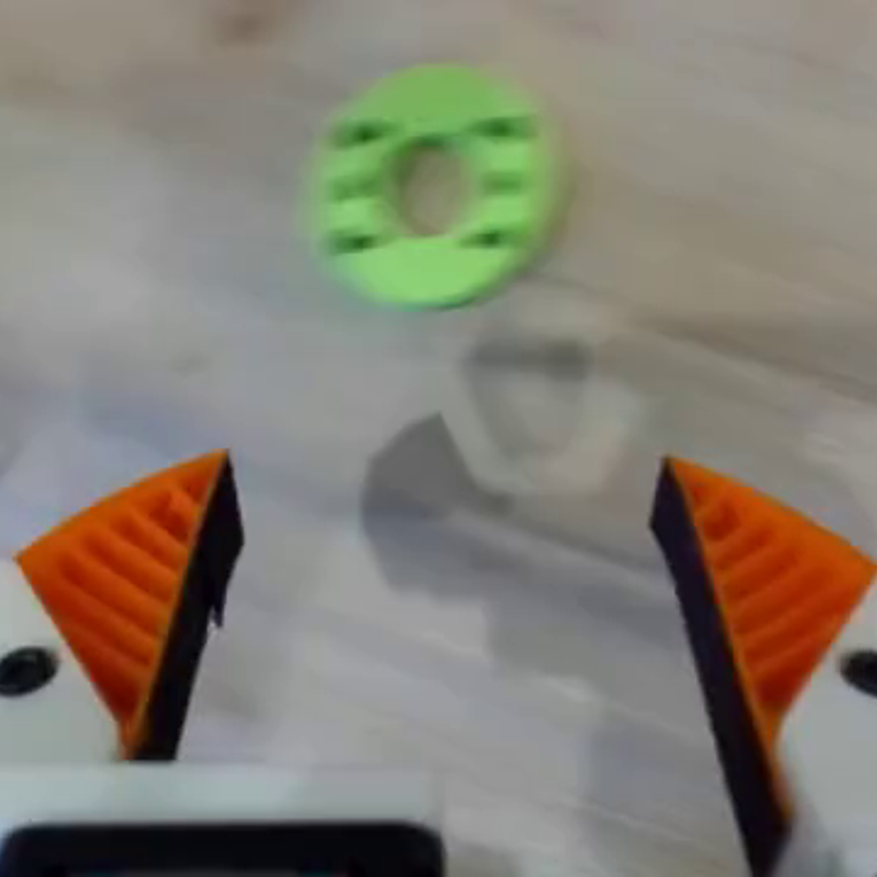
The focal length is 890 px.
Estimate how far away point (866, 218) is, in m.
0.328
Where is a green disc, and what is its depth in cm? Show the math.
Position in the image: (439, 105)
Edges: (310, 186), (556, 186)
Span in pixels = 556 − 310 = 246 px
Real span ≈ 9.2 cm
Depth = focal length × real span ÷ span in pixels = 890 × 9.2 ÷ 246 = 33.3 cm
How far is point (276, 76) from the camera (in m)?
0.356
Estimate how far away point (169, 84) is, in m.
0.362
